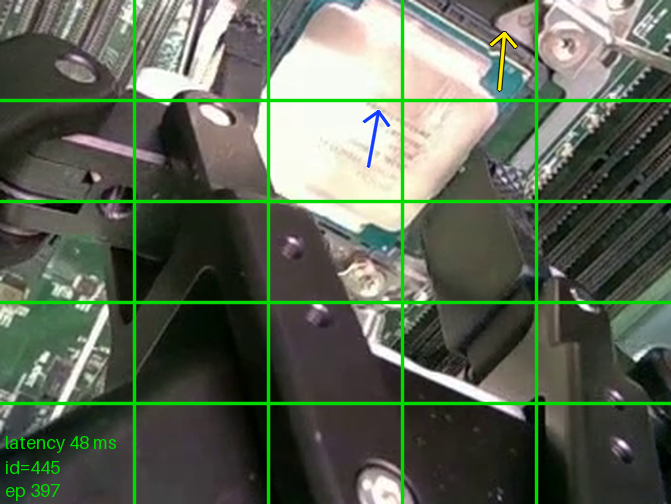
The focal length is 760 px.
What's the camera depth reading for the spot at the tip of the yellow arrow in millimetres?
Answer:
about 148 mm
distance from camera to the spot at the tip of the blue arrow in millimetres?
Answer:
about 150 mm
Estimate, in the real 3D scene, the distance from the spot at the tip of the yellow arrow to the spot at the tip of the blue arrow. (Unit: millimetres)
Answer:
about 29 mm
